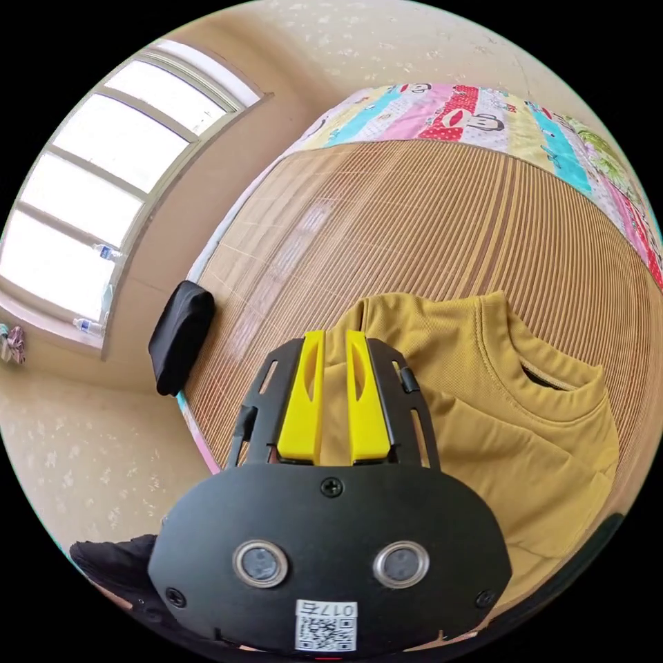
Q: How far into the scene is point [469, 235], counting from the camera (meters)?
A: That's 0.218 m.
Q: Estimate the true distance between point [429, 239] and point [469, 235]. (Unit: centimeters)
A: Close to 6.3 cm.
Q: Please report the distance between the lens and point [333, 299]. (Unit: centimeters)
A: The depth is 29.9 cm.
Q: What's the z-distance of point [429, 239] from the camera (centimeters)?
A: About 24.6 cm from the camera.
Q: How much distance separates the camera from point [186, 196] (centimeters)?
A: It's about 85.9 cm away.
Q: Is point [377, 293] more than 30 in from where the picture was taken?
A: No
